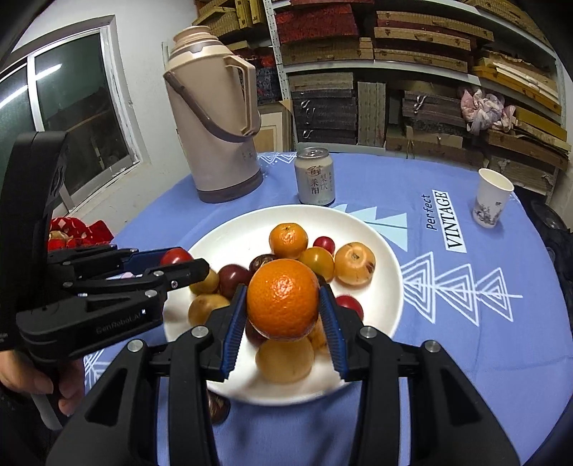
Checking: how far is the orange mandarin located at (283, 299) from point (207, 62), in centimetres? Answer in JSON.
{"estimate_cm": 40.1}
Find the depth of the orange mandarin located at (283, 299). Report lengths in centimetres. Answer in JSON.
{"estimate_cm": 9.8}
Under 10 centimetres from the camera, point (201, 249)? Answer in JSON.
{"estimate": false}
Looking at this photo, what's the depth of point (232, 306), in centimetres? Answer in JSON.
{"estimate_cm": 9.6}
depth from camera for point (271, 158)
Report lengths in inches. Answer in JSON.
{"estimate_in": 22.3}
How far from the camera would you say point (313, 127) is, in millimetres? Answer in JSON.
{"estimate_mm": 1236}
